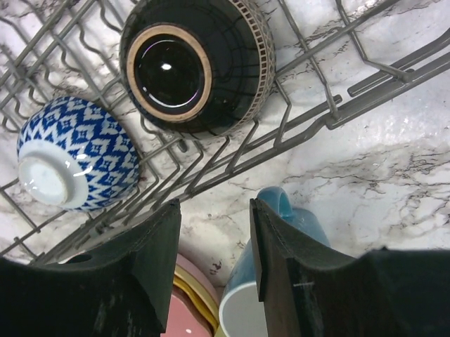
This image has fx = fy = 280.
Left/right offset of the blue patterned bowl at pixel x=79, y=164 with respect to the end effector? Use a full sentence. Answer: The lateral offset of the blue patterned bowl at pixel x=79, y=164 from the gripper fingertips is 0.117 metres to the left.
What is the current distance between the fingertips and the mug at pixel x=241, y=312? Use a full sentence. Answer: From the end effector fingertips to the mug at pixel x=241, y=312 it is 0.079 metres.
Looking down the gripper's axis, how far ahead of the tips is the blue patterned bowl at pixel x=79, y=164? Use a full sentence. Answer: Ignoring sideways offset, the blue patterned bowl at pixel x=79, y=164 is ahead of the fingertips along the tool axis by 0.070 metres.
